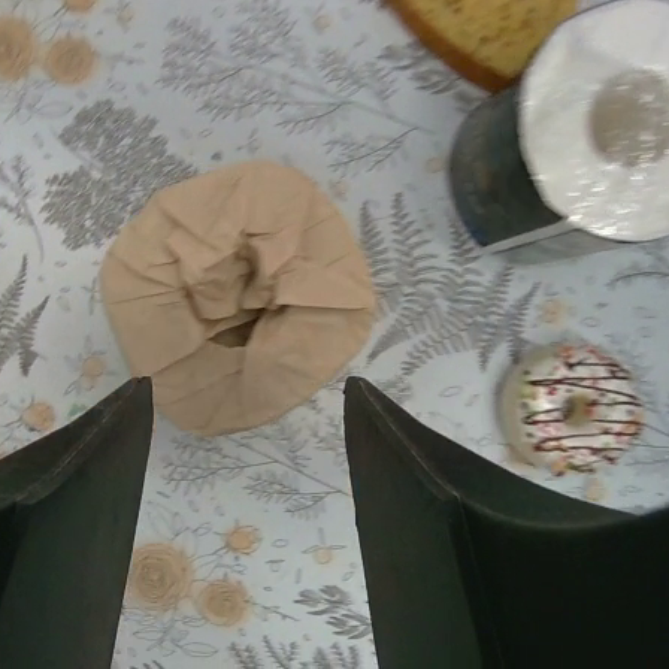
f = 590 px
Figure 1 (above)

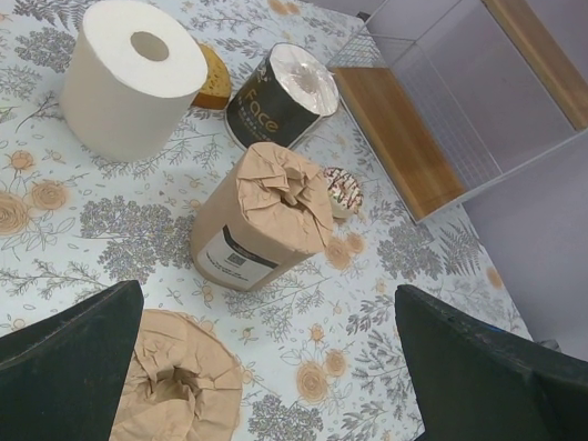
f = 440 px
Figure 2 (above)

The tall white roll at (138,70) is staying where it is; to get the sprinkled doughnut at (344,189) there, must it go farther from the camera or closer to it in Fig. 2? closer
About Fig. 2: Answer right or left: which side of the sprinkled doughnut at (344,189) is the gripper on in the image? left
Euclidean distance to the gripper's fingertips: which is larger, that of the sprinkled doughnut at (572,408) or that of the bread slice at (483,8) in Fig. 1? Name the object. the bread slice
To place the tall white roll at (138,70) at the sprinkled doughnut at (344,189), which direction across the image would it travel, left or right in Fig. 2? right
